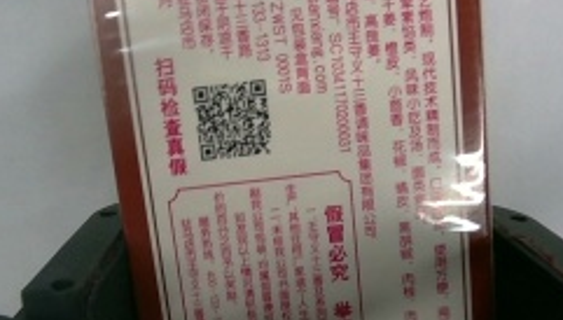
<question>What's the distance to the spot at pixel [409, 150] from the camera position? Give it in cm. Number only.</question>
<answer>7.3</answer>
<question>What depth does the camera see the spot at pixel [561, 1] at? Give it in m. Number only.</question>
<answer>0.105</answer>
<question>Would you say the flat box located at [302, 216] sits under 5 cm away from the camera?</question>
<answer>nope</answer>
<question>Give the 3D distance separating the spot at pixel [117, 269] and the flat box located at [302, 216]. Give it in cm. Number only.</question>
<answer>2.7</answer>
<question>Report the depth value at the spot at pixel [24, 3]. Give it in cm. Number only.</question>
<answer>10.2</answer>
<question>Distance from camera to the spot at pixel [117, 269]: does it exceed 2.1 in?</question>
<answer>yep</answer>
